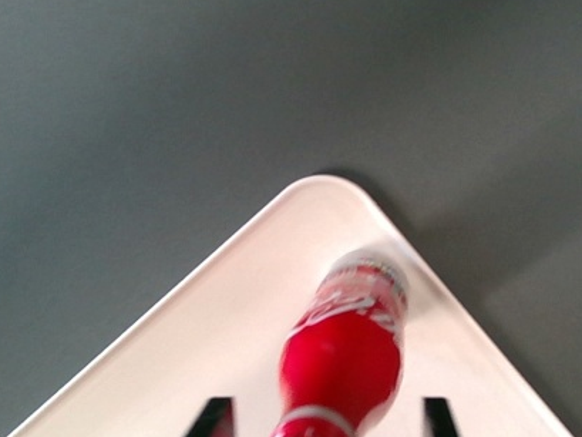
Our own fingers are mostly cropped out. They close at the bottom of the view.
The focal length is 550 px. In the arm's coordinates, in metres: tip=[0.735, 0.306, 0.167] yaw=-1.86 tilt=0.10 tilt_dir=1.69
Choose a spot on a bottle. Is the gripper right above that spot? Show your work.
Bottle: at (342, 370)
Where the gripper would land: (321, 422)
Gap right in the image ≈ 0.002 m
Gap up in the image ≈ 0.002 m
Image right, in the arm's axes = (cos(yaw), sin(yaw)) = (cos(-1.86), sin(-1.86)) = (-0.285, -0.958)
Image up, in the arm's axes = (-sin(yaw), cos(yaw)) = (0.958, -0.285)
Move = gap right × image right + gap up × image up = 0.002 × (-0.285, -0.958) + 0.002 × (0.958, -0.285) = (0.001, -0.002) m
Target = tip + move = (0.735, 0.306) + (0.001, -0.002) = (0.736, 0.304) m
Distance to move = √(0.001² + (-0.002)²) = 0.002 m
Lined up (within 0.02 m)? 0.002 < 0.02, so yes
